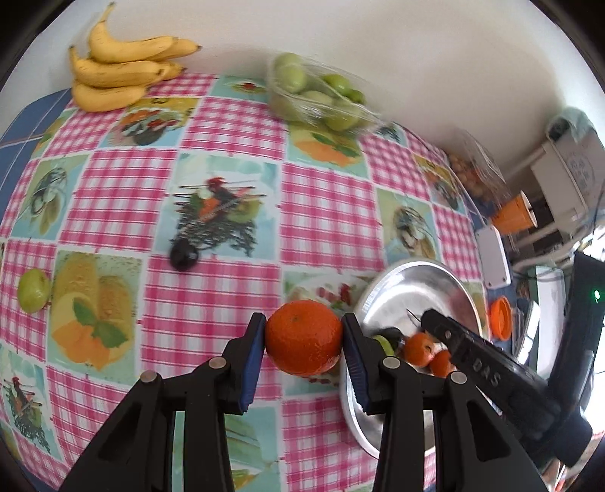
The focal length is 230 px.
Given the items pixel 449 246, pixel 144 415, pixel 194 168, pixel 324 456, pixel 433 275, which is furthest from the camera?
pixel 449 246

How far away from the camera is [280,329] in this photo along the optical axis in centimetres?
10.4

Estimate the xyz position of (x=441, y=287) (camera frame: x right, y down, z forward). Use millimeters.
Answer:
(183, 36, 262)

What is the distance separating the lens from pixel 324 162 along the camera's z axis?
27.5 centimetres

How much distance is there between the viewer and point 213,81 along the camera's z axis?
0.276 metres

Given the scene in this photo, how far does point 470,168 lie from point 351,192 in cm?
41.2

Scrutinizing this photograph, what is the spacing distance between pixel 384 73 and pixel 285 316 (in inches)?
17.26

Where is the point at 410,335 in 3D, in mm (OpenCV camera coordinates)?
(126, 88, 240)

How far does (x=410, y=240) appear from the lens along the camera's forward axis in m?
0.288

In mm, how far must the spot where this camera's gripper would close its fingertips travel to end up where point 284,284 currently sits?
84

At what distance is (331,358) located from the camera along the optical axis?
0.102 m

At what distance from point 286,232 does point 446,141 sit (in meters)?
0.471

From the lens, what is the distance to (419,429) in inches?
1.71

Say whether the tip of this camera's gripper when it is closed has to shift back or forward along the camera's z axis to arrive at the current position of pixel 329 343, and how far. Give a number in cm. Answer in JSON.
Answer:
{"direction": "back", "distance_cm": 3.0}

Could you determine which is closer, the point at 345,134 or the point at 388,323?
the point at 388,323

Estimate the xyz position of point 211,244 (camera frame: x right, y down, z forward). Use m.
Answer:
(-0.083, -0.014, 0.201)

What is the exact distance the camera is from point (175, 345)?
0.537 feet

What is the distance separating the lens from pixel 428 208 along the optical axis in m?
0.323

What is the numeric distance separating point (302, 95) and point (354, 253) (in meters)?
0.245

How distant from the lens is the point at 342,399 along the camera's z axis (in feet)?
0.535

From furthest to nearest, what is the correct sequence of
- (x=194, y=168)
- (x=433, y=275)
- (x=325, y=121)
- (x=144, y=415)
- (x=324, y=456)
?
(x=325, y=121)
(x=433, y=275)
(x=194, y=168)
(x=324, y=456)
(x=144, y=415)

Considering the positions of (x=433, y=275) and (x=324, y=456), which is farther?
(x=433, y=275)

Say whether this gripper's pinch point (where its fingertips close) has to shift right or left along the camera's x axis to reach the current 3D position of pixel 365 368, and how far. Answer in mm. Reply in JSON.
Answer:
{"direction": "right", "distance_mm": 23}

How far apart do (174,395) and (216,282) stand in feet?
0.452

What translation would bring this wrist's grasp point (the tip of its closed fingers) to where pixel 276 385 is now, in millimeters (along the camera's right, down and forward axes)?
(-22, 73, 50)

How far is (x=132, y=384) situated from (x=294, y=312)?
164mm
